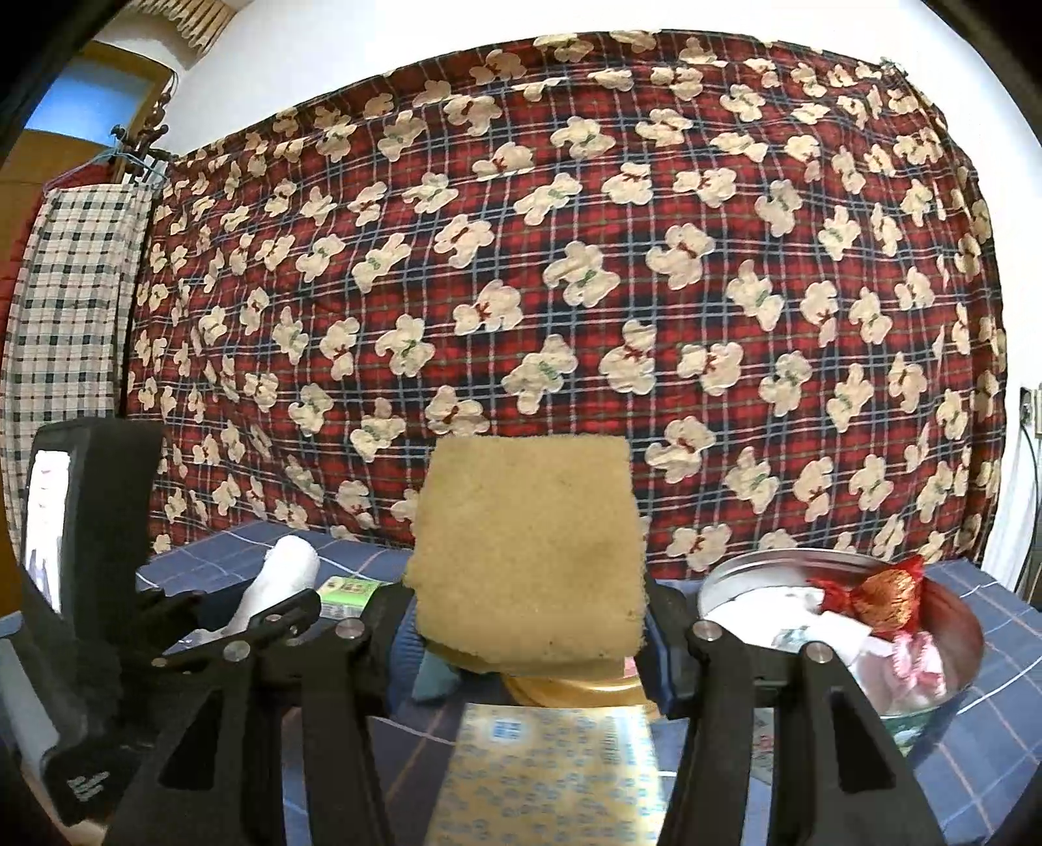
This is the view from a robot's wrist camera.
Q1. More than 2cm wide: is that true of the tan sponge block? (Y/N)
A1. Y.

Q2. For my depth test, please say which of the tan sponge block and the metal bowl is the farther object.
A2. metal bowl

